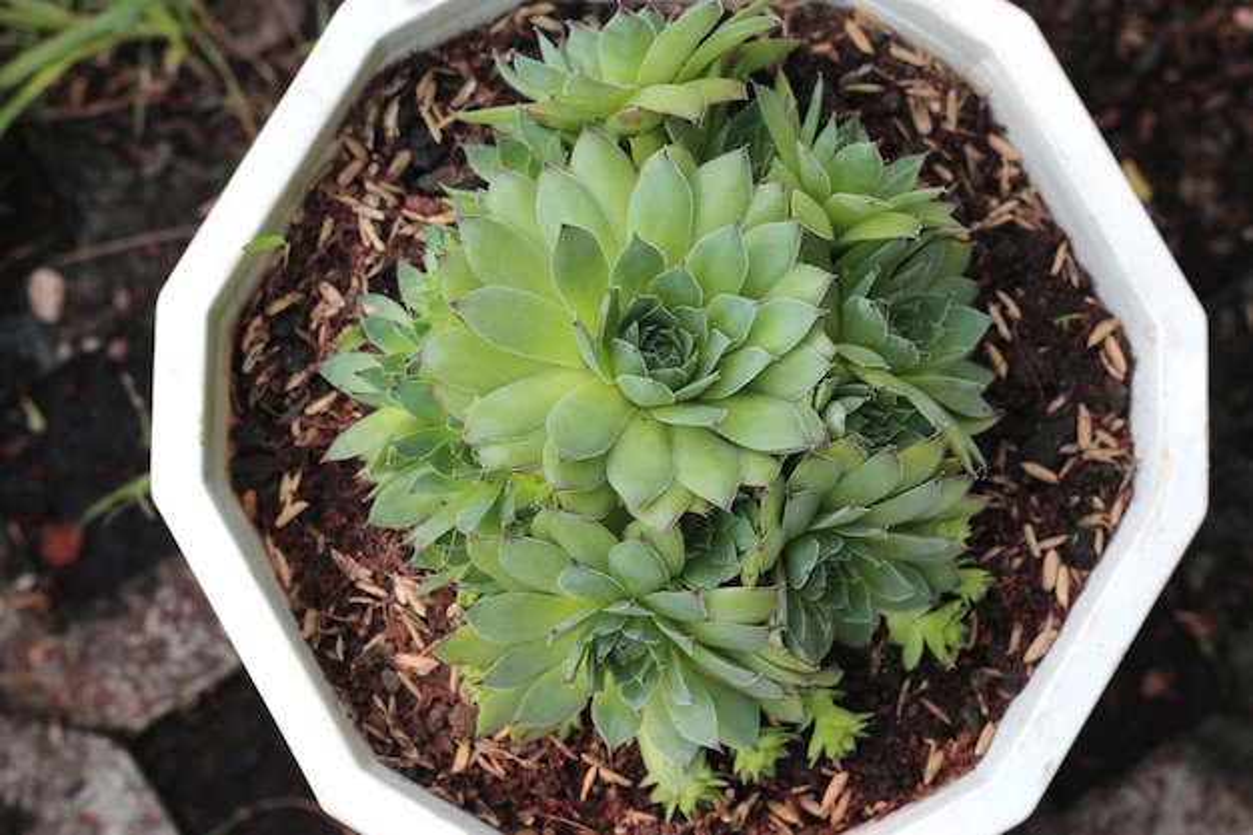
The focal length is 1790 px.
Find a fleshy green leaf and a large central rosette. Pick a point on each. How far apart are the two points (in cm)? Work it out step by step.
Fleshy green leaf: at (521, 325), depth ≈ 38.5 cm
Large central rosette: at (631, 329), depth ≈ 38.1 cm
Difference in the image plane ≈ 2.4 cm
Depth difference = 38.5 - 38.1 = 0.4 cm
Distance = √(difference in the image plane² + depth difference²) = √(2.4² + 0.4²) = 2.4 cm
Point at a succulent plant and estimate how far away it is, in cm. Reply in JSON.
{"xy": [623, 647], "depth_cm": 40.8}
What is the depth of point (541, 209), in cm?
39.1
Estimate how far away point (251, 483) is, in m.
0.479
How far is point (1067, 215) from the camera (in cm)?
47.8
